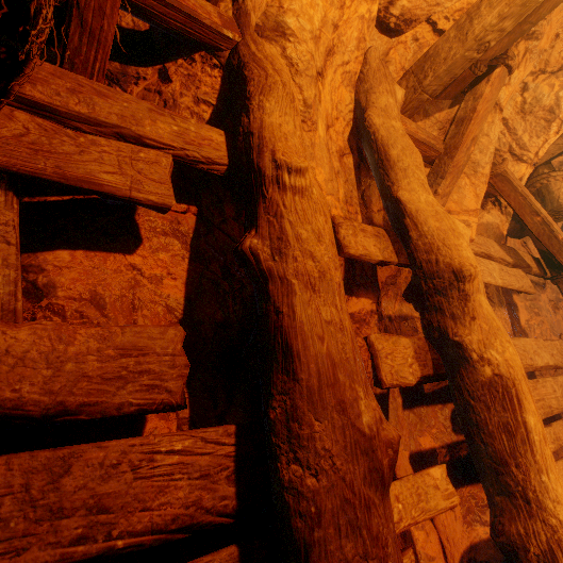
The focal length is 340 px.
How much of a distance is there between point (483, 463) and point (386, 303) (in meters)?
1.13

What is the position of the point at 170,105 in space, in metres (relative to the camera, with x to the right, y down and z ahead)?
(-0.58, -0.93, 1.73)

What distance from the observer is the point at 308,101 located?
1.88 metres

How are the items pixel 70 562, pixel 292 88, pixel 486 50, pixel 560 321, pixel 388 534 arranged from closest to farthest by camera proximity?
pixel 70 562 < pixel 388 534 < pixel 292 88 < pixel 486 50 < pixel 560 321

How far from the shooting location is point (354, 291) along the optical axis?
7.32 feet

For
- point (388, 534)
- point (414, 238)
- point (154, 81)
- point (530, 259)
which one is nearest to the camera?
point (388, 534)

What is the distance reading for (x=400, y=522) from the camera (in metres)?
1.32

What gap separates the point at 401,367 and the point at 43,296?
155 centimetres

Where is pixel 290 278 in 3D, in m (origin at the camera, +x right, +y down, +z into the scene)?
(0.03, -0.01, 1.15)

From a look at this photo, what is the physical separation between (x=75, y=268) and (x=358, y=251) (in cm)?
138

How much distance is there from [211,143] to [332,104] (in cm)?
124

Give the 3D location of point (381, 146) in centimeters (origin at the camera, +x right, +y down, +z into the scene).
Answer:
(68, -93, 227)

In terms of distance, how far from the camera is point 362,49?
246 centimetres

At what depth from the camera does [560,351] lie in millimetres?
3061

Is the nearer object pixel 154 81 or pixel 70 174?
pixel 70 174

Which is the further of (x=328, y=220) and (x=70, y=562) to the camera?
(x=328, y=220)

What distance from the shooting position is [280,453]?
0.95 metres

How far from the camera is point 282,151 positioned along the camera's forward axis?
1.34m

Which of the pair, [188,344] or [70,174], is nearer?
[70,174]

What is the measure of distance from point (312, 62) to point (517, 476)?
223 centimetres

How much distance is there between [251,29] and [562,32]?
9.00 feet

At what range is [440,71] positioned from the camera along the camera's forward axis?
92.2 inches

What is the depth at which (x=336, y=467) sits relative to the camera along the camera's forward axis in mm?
942
